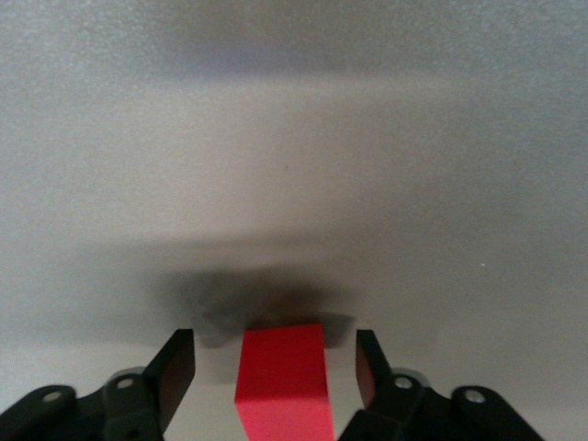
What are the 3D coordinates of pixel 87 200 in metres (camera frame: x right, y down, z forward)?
(-0.072, -0.008, 0.121)

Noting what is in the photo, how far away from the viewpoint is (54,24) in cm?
9.4

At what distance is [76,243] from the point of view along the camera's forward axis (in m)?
0.130

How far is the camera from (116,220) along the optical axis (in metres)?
0.125

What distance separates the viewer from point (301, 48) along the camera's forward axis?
3.82 inches

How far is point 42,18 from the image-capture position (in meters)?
0.094

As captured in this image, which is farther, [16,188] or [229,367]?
[229,367]

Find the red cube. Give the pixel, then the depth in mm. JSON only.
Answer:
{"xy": [284, 379], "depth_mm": 130}

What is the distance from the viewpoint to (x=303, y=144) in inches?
4.38

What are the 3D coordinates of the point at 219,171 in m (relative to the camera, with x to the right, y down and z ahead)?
(-0.025, -0.017, 0.116)

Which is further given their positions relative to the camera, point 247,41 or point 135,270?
point 135,270

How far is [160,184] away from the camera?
11.8 cm

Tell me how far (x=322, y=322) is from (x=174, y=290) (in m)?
0.062

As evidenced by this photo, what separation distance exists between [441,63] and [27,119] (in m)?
0.123

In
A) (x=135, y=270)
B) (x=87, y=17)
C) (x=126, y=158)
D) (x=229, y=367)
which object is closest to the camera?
(x=87, y=17)

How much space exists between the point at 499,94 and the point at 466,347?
0.108 meters

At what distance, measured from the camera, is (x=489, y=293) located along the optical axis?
14.0cm
